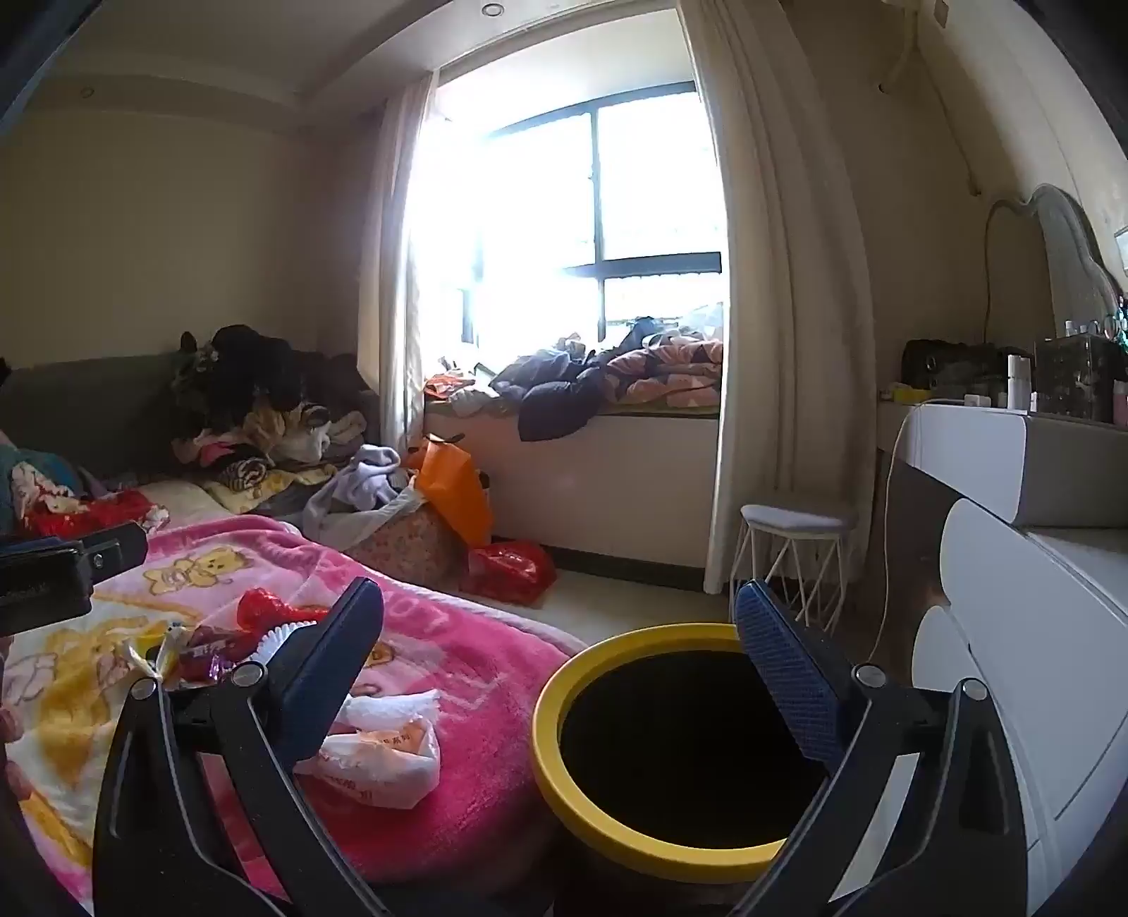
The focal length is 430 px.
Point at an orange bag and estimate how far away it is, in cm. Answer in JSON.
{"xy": [448, 482], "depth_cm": 161.5}
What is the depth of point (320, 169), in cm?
224.4
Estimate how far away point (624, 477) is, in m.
1.609
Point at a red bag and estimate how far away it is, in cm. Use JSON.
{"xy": [507, 571], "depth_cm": 156.4}
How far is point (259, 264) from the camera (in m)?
2.021
